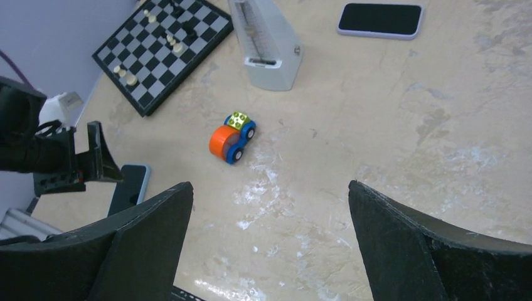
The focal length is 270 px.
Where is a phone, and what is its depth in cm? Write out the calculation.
Location: (372, 20)
Endpoints: (341, 17), (420, 23)
Span in pixels = sqrt((420 - 341)^2 + (23 - 17)^2) = 79 px
True span: about 14.9 cm
Depth = focal length * true span / span in pixels = 270 * 14.9 / 79 = 50.9 cm
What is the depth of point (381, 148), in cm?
45.7
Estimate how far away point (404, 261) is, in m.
0.089
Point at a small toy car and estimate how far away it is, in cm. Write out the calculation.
Location: (233, 134)
Endpoints: (220, 157), (245, 115)
Span in pixels = sqrt((245 - 220)^2 + (157 - 115)^2) = 49 px
True span: about 9.3 cm
Depth = focal length * true span / span in pixels = 270 * 9.3 / 49 = 51.2 cm
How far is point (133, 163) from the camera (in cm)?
60.6
